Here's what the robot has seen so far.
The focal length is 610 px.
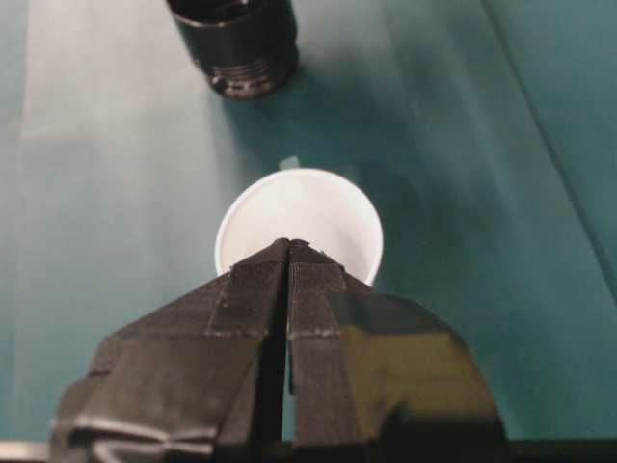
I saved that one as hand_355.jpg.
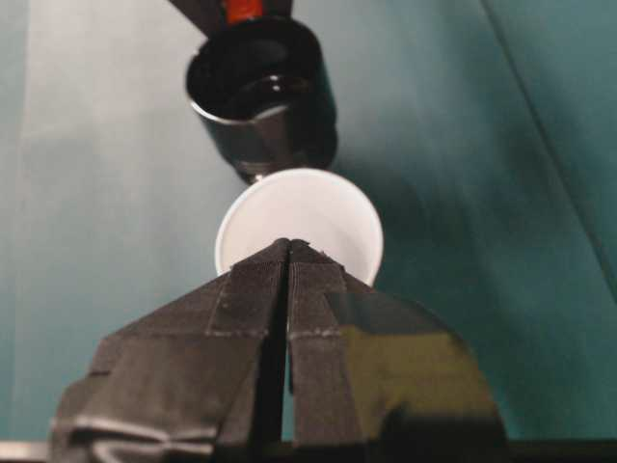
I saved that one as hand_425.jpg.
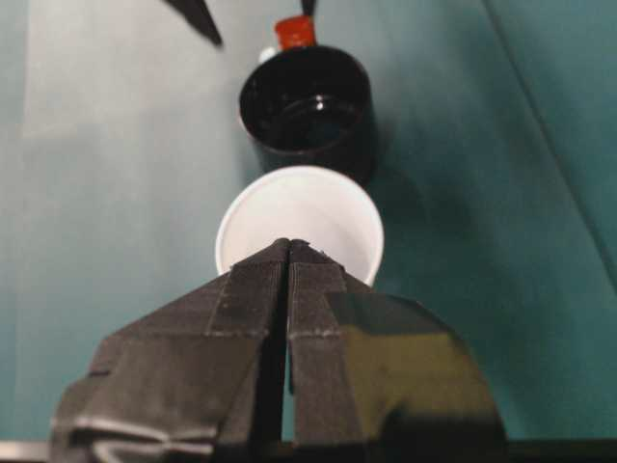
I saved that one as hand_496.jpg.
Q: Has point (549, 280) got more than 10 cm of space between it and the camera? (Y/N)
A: Y.
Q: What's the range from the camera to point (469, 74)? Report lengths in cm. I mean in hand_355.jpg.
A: 39.0 cm.
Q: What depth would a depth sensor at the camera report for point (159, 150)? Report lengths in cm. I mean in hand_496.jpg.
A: 40.9 cm.
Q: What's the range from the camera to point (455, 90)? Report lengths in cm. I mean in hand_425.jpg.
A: 38.7 cm.
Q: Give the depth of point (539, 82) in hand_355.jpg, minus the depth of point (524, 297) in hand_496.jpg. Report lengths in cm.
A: 5.7 cm.
